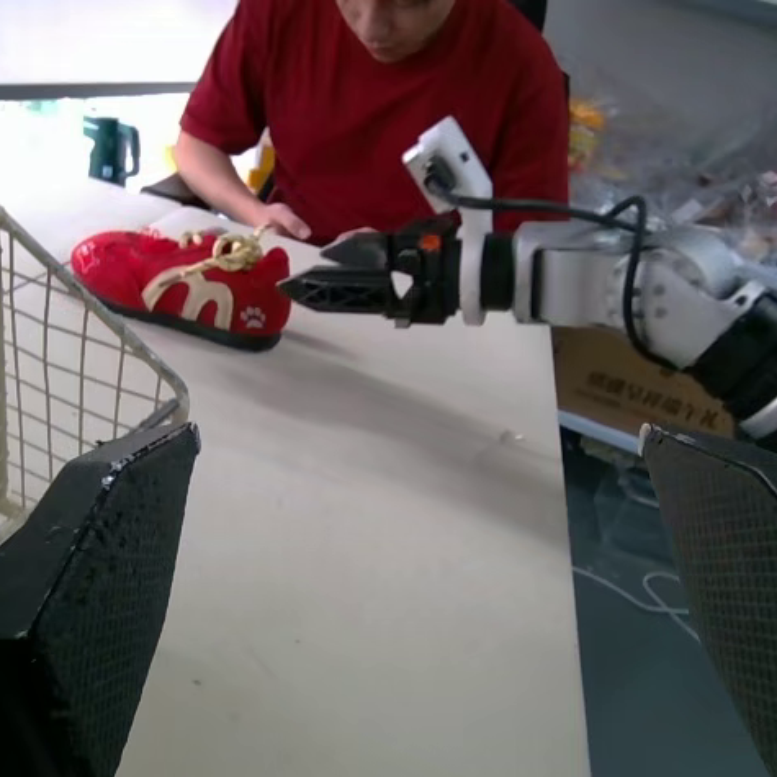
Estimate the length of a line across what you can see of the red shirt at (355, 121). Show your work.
Real size ≈ 57.0 cm
Edge pixels: (182, 121), (568, 121)
Size in pixels = 568 − 182 = 386 px
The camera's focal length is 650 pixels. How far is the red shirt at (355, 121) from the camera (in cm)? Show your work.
Distance = focal length × real size / size in pixels = 650 × 57.0 / 386 = 96.0 cm
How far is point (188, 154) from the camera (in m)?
0.991
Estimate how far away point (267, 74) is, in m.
0.919
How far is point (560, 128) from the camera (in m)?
0.881
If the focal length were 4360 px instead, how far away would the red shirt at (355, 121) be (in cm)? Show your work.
Distance = focal length × real size / size in pixels = 4360 × 57.0 / 386 = 643.8 cm
